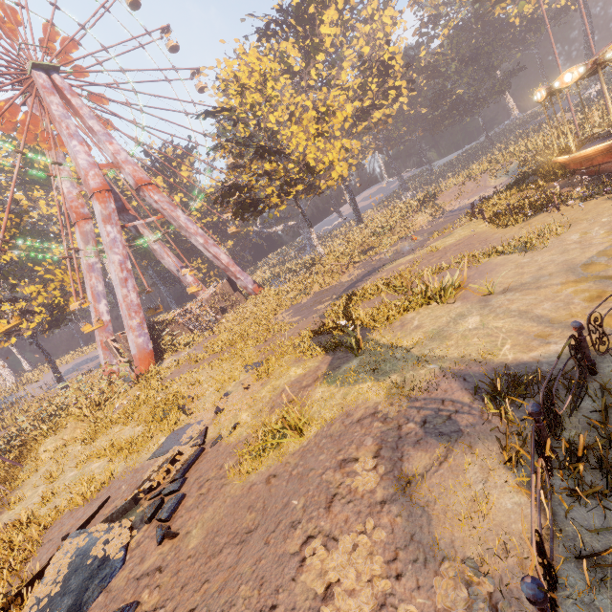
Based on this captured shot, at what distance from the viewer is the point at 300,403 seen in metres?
8.49

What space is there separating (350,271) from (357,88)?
81.3ft

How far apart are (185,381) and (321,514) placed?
12.1 meters

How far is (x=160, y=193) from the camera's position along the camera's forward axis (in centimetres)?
3020

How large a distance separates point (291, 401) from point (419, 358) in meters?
3.63

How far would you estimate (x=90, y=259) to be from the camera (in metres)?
29.9

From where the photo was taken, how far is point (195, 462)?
863 cm

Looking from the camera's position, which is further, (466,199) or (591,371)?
(466,199)

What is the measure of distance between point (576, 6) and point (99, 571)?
80553mm

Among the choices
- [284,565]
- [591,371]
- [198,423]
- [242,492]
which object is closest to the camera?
[284,565]

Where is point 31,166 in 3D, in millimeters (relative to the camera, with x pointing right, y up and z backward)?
(-46185, 23374, -51406)

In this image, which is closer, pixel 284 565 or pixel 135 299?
pixel 284 565

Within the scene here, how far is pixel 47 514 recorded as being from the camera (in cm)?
954

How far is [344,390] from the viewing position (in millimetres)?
7953

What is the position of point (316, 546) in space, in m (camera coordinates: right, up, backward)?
(0.15, -3.30, -4.20)

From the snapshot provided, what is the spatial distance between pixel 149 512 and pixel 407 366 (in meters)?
7.10

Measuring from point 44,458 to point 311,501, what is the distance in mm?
17721

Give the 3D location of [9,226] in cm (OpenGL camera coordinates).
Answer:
(-3087, 830, -3181)

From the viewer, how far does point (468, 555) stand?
10.9 feet

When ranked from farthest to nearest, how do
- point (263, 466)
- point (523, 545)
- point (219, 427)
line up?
point (219, 427) > point (263, 466) > point (523, 545)

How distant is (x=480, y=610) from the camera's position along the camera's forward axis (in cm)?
283

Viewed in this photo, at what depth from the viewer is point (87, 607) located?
18.4ft

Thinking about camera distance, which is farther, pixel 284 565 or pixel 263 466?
pixel 263 466
